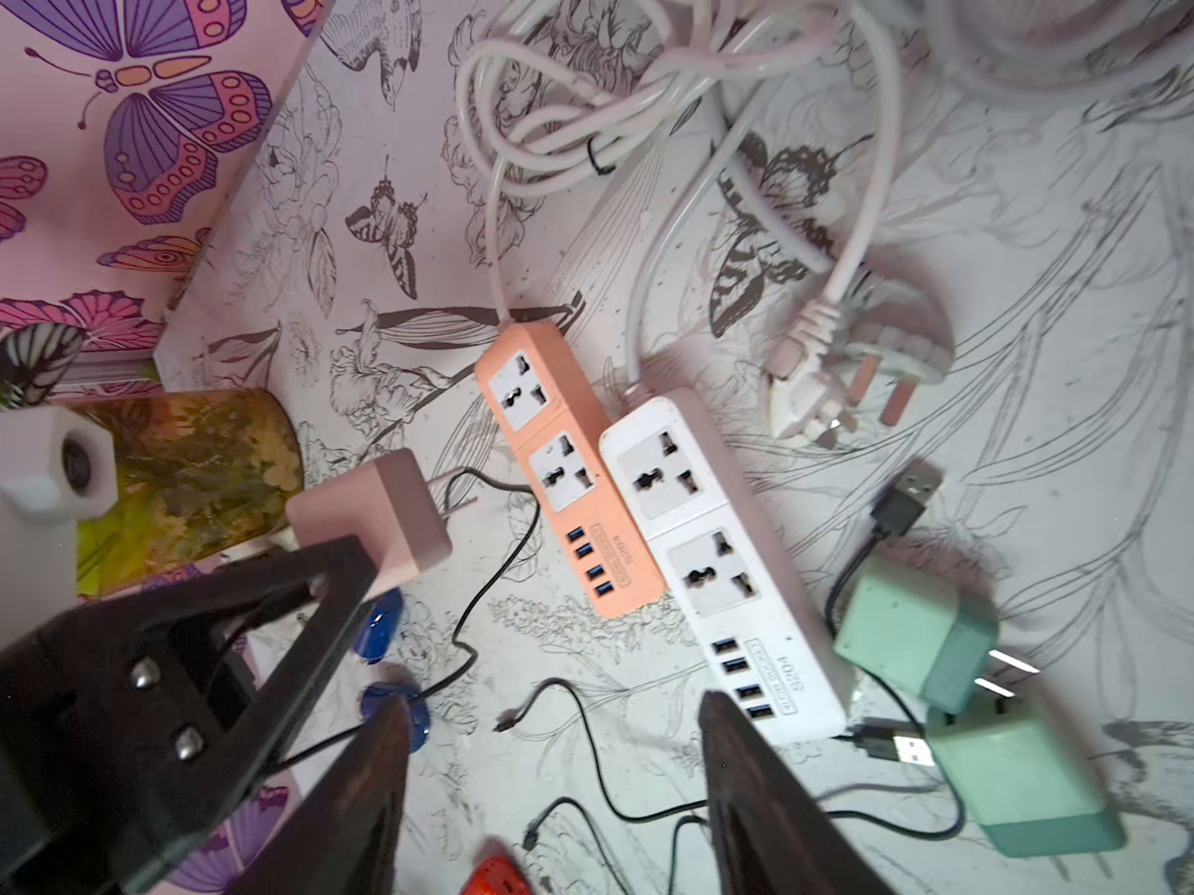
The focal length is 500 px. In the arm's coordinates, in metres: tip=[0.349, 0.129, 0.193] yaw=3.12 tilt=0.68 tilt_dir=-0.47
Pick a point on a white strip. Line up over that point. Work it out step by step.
White strip: pixel (712, 541)
Going straight down, the gripper lands at: (782, 493)
Offset right in the image ≈ -0.022 m
Offset up in the image ≈ -0.019 m
Image right, in the arm's axes = (cos(yaw), sin(yaw)) = (cos(3.12), sin(3.12)) = (-1.000, 0.022)
Image up, in the arm's axes = (-sin(yaw), cos(yaw)) = (-0.022, -1.000)
Move = offset right × image right + offset up × image up = -0.022 × (-1.000, 0.022) + (-0.019) × (-0.022, -1.000) = (0.022, 0.019) m
New position = tip + move = (0.349, 0.129) + (0.022, 0.019) = (0.371, 0.148) m
Distance to move = √(0.022² + 0.019²) = 0.029 m
Lined up before moving (within 0.02 m)? 0.029 ≥ 0.02, so no
